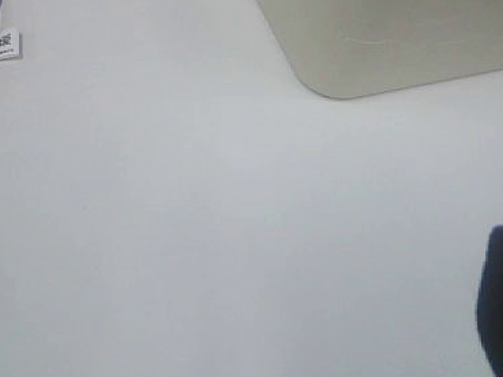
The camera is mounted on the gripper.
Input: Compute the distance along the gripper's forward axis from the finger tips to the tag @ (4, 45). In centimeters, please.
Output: about 34.1 cm
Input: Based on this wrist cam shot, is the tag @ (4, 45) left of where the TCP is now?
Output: yes
